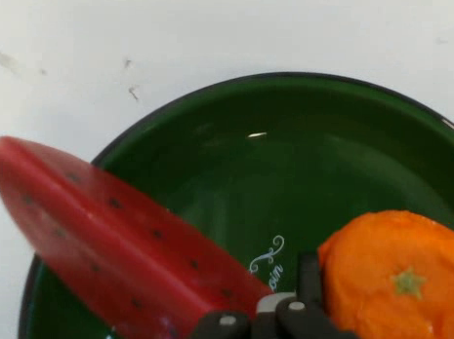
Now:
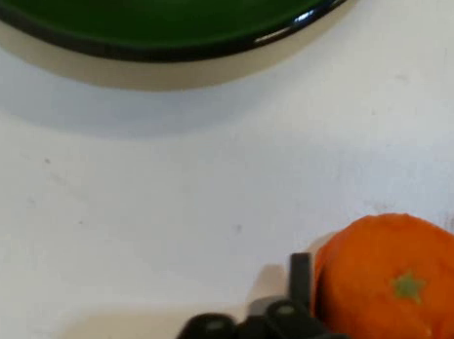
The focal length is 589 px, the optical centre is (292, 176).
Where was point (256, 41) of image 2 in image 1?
out of view
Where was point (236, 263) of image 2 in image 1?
out of view
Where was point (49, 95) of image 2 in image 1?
out of view
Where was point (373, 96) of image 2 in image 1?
out of view
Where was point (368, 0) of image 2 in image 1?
out of view
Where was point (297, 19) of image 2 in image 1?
out of view
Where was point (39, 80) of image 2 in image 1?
out of view
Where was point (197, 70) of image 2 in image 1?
out of view
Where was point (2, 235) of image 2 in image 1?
out of view
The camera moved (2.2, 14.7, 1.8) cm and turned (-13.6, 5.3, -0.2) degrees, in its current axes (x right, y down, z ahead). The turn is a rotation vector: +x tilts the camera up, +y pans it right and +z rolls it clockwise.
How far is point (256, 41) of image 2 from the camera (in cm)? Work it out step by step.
Same point in image 1: out of view, so can't triangulate
Depth by eye ≈ 20.7 cm
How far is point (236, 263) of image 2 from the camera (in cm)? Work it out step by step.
Same point in image 1: out of view, so can't triangulate
Depth by eye ≈ 22.4 cm
